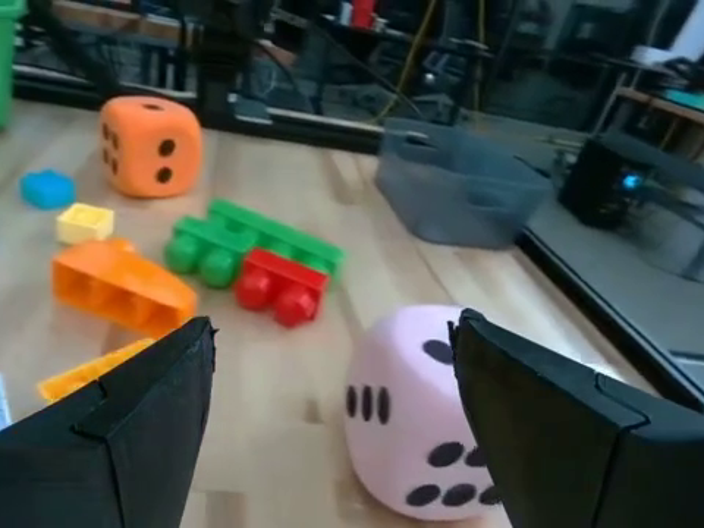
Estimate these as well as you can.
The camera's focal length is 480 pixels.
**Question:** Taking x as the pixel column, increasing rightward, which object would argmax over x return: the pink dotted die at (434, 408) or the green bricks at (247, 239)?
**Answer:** the pink dotted die

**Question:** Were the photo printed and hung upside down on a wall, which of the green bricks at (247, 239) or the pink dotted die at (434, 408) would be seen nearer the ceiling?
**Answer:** the pink dotted die

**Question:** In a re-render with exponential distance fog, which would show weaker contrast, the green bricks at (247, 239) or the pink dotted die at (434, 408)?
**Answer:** the green bricks

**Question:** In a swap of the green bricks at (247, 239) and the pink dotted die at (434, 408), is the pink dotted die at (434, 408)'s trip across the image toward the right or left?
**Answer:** left

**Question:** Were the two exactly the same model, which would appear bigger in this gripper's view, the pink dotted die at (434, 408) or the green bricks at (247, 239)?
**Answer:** the pink dotted die

